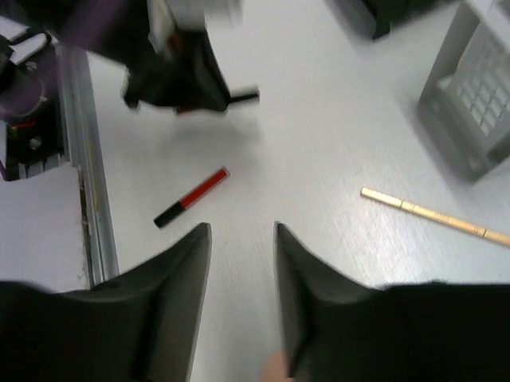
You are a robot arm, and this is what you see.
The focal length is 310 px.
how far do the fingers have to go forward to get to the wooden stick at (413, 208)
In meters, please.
Close to 0.101 m.
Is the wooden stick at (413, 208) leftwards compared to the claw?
No.
